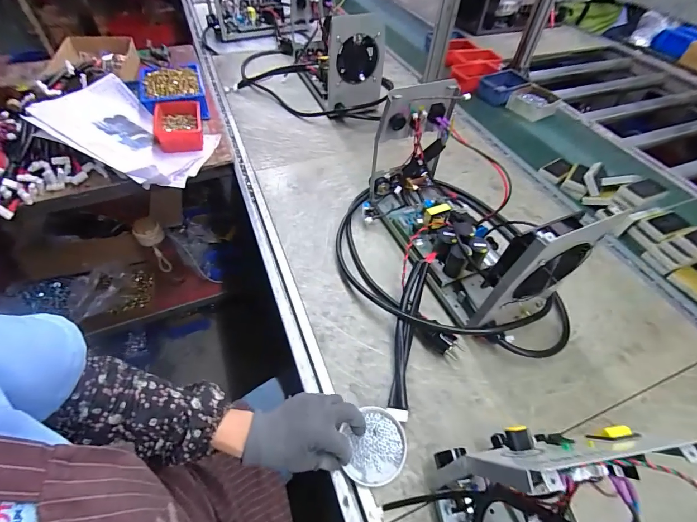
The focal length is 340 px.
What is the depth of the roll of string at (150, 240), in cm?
100.2
